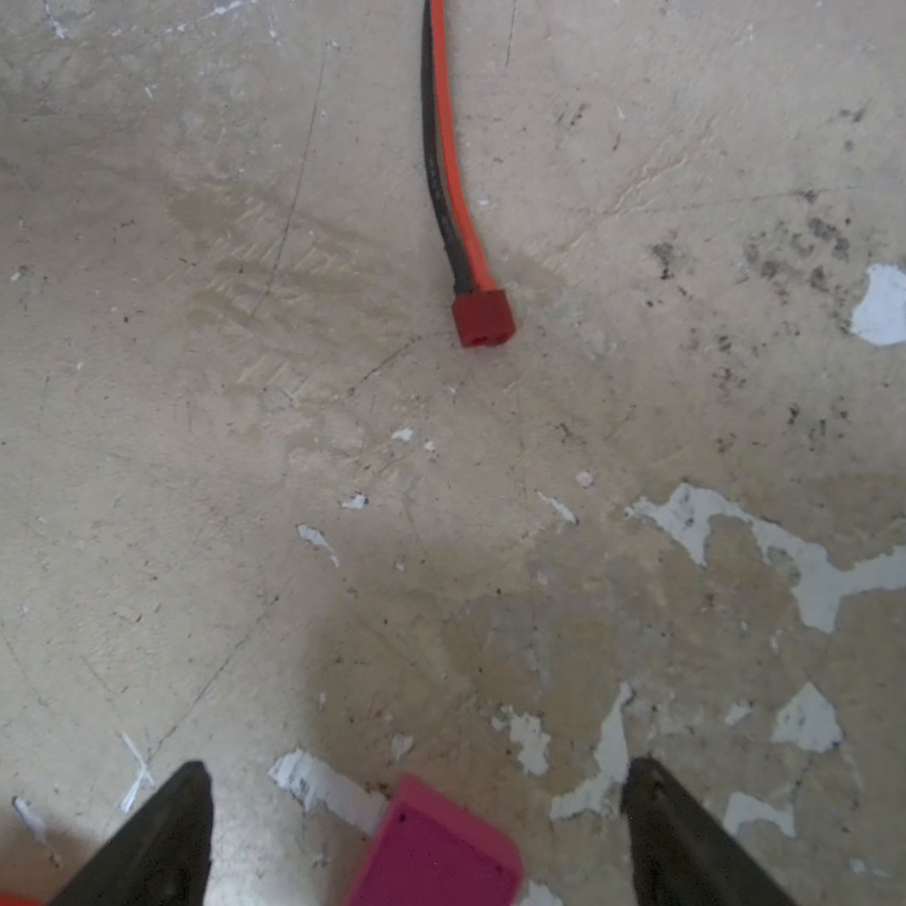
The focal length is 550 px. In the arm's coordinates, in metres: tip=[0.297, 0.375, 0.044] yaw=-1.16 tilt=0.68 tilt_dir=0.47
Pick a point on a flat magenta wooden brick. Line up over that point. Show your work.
Flat magenta wooden brick: at (424, 882)
Going straight down, the gripper lands at: (418, 747)
Error right in the image: about 0.002 m
Error up in the image: about -0.020 m
Image right, in the arm's axes = (cos(yaw), sin(yaw)) = (cos(-1.16), sin(-1.16)) = (0.399, -0.917)
Image up, in the arm's axes = (-sin(yaw), cos(yaw)) = (0.917, 0.399)
Move = error right * image right + error up * image up = 0.002 * (0.399, -0.917) + (-0.020) * (0.917, 0.399) = (-0.018, -0.010) m
New position = tip + move = (0.297, 0.375) + (-0.018, -0.010) = (0.279, 0.365) m
Distance to move = sqrt((-0.018)^2 + (-0.010)^2) = 0.021 m
Lined up already (within 0.02 m)? 0.021 >= 0.02, so no
